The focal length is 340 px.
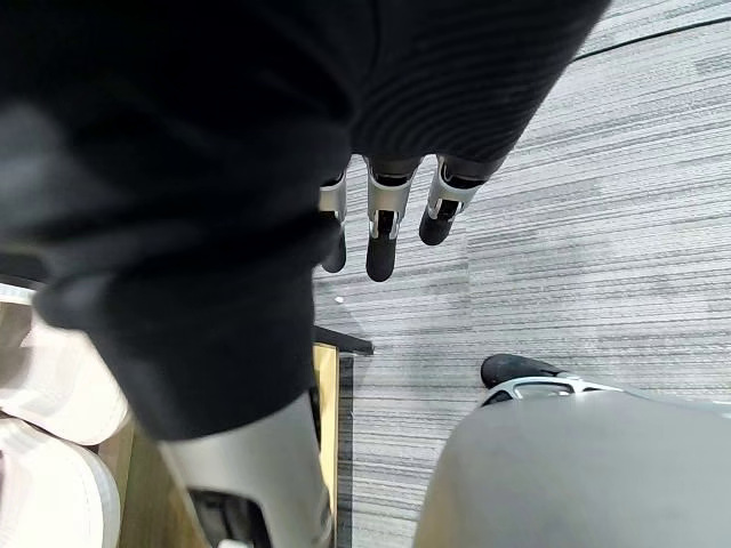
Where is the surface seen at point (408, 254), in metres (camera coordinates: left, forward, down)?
(-0.099, 0.622, -0.064)

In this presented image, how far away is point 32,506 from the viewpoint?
0.21m

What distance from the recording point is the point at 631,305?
1.544 ft

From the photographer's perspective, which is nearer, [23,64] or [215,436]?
[23,64]

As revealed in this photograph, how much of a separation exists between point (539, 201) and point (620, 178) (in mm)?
112

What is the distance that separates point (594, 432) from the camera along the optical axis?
6.00 inches

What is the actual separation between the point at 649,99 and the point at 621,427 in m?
0.60

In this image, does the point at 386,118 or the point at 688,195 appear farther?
the point at 688,195

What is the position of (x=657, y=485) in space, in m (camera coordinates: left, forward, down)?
(-0.097, 0.107, 0.063)

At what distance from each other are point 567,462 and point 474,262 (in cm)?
46.6

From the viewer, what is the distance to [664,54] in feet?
1.69

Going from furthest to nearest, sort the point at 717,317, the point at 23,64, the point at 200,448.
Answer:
the point at 717,317
the point at 200,448
the point at 23,64

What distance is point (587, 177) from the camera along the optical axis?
526 mm

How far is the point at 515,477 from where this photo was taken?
0.13 m

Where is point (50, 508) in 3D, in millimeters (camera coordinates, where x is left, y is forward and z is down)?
(178, 198, 129)

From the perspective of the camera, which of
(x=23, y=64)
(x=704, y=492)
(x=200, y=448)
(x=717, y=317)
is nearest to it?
(x=23, y=64)

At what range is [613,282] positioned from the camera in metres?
0.48

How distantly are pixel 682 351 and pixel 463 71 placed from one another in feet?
1.88

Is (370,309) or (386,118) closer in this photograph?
(386,118)

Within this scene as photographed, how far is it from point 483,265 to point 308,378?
1.796 ft

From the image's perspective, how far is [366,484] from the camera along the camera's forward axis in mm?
570

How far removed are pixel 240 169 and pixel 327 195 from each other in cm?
8.7

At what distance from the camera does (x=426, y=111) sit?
6.9cm
